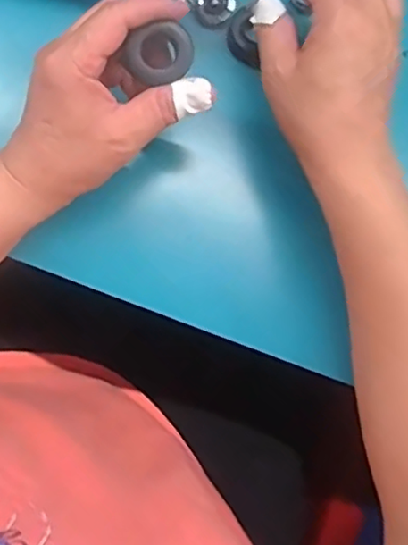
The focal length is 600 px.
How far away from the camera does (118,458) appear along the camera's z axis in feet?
1.233

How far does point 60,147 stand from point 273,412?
0.338m

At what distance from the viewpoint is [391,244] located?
335 mm

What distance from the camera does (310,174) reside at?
343 mm

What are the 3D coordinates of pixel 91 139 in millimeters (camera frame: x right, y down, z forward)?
(-60, -71, 310)

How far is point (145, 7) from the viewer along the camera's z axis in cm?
30.3

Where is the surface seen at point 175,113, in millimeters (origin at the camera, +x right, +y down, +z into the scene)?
(-16, -88, 325)

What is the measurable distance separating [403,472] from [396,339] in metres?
0.063

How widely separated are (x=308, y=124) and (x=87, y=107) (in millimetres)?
122

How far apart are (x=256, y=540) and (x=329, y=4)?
39.6cm

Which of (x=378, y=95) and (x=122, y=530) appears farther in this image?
(x=378, y=95)

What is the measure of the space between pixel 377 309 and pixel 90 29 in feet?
0.703

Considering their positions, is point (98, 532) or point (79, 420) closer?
point (98, 532)

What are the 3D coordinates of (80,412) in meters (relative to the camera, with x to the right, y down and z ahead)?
(-0.089, 0.096, 0.447)

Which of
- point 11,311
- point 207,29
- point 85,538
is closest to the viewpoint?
point 85,538

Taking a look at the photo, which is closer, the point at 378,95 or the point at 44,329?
the point at 378,95

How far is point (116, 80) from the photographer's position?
0.353 m

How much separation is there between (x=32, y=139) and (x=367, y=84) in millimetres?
187

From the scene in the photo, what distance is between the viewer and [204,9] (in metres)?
0.390

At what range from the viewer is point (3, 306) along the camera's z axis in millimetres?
569

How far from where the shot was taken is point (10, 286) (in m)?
0.571

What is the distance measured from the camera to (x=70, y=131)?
309 millimetres

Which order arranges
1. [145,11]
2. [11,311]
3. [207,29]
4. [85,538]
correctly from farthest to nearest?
[11,311], [207,29], [145,11], [85,538]
